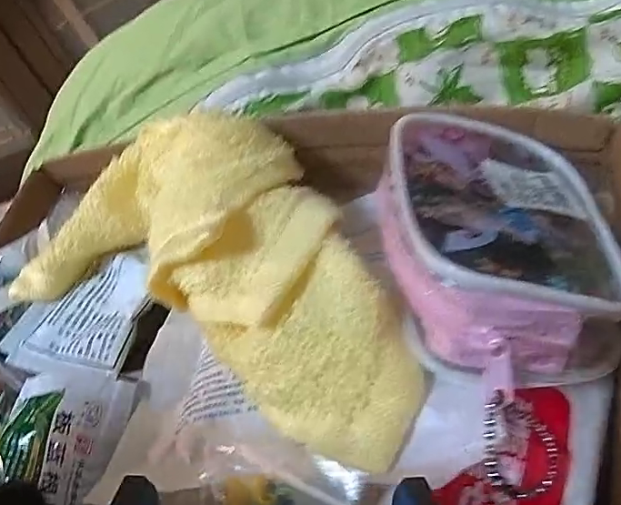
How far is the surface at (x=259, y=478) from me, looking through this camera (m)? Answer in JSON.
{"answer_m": 0.13}
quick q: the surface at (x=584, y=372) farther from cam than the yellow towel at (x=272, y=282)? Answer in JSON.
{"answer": false}
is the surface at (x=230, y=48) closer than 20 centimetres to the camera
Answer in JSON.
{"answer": false}
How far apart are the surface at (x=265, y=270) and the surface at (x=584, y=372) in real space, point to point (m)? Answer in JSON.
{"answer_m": 0.09}
